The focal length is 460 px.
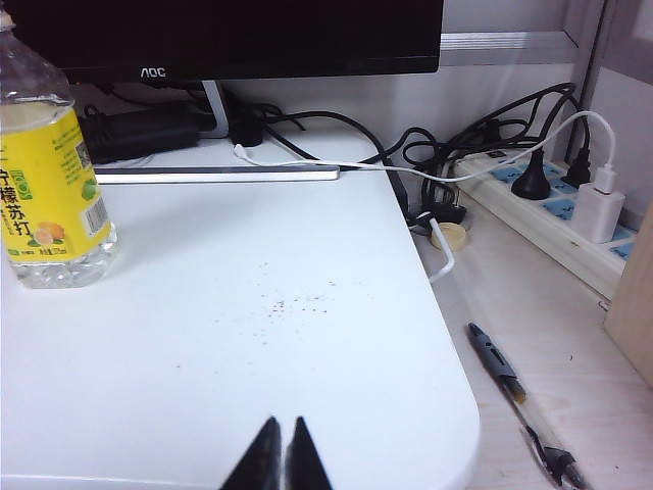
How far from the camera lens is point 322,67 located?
17.23 inches

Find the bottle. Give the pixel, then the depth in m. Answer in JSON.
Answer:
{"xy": [50, 188], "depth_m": 0.273}

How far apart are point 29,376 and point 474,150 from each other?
477 mm

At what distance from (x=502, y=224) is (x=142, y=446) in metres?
0.400

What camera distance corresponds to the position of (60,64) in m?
0.438

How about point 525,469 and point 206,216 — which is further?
point 206,216

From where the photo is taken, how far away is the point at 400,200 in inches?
17.16

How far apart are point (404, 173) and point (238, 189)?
0.649 feet

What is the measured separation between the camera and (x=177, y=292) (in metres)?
0.299

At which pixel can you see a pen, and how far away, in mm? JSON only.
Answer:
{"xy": [500, 361], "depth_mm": 313}

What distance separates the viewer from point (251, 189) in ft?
1.422

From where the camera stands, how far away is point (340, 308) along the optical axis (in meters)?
0.283

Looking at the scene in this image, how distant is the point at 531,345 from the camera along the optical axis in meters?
0.335

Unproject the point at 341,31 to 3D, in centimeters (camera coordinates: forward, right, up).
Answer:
(42.1, 0.8, 19.2)

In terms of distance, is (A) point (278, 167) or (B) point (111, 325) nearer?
(B) point (111, 325)

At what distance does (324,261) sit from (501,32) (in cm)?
40.6

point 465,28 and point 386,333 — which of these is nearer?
point 386,333

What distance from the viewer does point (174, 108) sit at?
1.732ft

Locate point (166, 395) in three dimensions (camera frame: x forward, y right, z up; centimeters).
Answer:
(22.7, -8.1, -7.4)

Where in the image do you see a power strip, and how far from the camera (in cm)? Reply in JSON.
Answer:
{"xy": [556, 204], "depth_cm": 45.0}
